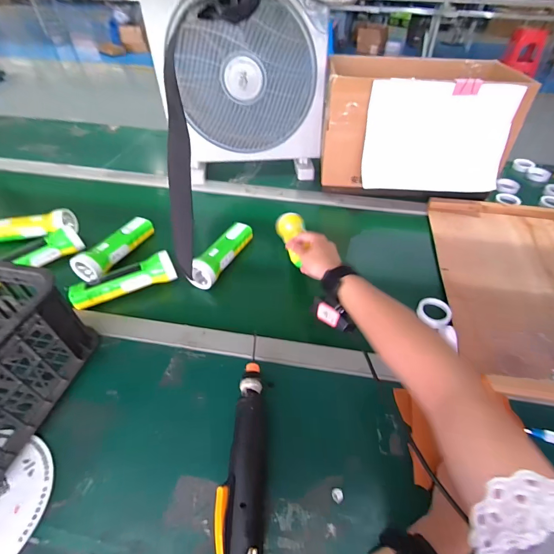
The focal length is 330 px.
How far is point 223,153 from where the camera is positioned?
0.87 meters

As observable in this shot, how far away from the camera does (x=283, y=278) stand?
0.71m

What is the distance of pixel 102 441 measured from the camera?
431 mm

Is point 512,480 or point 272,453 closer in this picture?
point 512,480

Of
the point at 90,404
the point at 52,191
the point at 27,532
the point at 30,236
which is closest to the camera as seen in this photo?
the point at 27,532

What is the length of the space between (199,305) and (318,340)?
229 millimetres

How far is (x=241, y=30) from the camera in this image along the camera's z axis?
0.69 metres

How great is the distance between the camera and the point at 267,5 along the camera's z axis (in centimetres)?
66.7

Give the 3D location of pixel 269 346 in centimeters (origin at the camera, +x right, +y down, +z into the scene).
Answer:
(-0.9, 10.8, 50.2)

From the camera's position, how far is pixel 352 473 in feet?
1.26

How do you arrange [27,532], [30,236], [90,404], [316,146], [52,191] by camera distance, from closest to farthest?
[27,532], [90,404], [30,236], [316,146], [52,191]

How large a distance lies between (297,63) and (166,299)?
23.34 inches

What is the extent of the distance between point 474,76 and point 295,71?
0.38 m

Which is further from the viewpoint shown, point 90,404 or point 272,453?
point 90,404

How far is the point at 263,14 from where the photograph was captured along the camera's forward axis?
67.7cm

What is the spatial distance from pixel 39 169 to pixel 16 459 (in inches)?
33.80

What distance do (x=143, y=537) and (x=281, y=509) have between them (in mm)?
150

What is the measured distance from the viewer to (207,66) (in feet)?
2.46

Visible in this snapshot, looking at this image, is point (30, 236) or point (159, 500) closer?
point (159, 500)

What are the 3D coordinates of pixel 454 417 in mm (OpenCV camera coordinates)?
(162, 128, 285)

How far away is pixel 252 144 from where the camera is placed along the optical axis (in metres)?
0.85

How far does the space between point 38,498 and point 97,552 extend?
0.10 metres

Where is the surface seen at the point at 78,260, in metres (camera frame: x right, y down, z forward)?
(-0.350, -0.029, 0.614)
